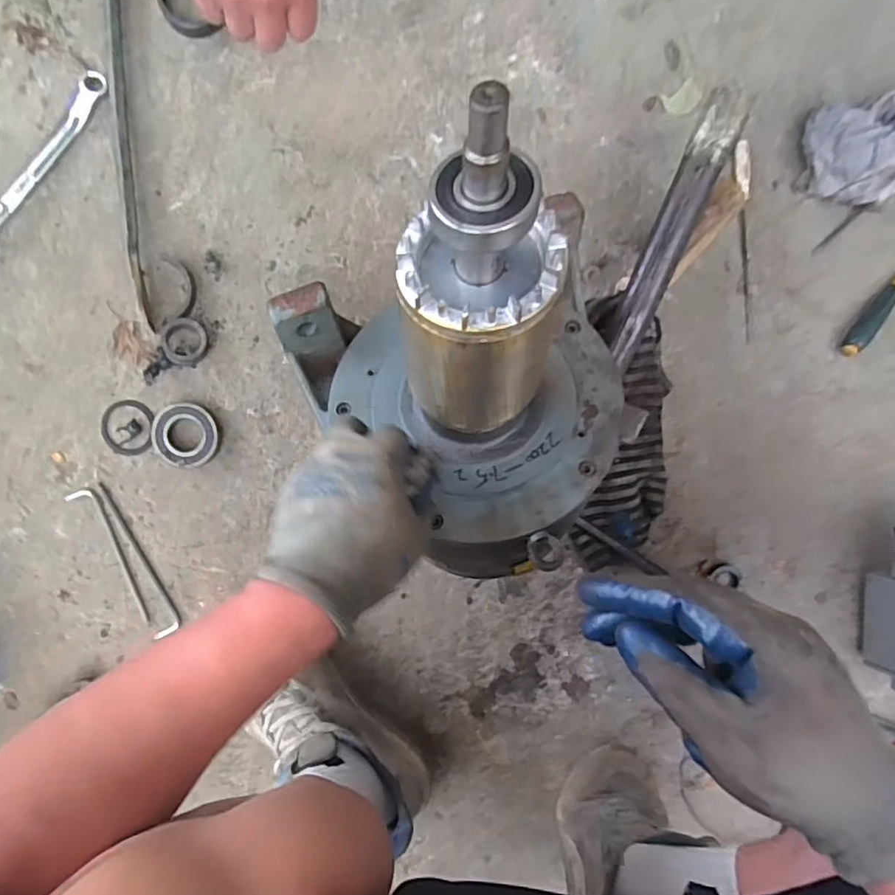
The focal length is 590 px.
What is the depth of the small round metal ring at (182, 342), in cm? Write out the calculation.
Endpoints: (159, 342), (210, 342)
Physical span ≈ 5.4 cm
Span in pixels = 210 - 159 = 51 px
Distance from the camera = focal length × physical span / span in pixels = 590 × 5.4 / 51 = 62.5 cm
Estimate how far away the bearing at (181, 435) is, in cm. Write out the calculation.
Endpoints: (150, 435), (221, 435)
Physical span ≈ 7.6 cm
Span in pixels = 221 - 150 = 71 px
Distance from the camera = focal length × physical span / span in pixels = 590 × 7.6 / 71 = 63.2 cm
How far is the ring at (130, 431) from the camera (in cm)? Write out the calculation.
Endpoints: (127, 399), (127, 456)
Physical span ≈ 6.3 cm
Span in pixels = 456 - 399 = 57 px
Distance from the camera = focal length × physical span / span in pixels = 590 × 6.3 / 57 = 65.2 cm
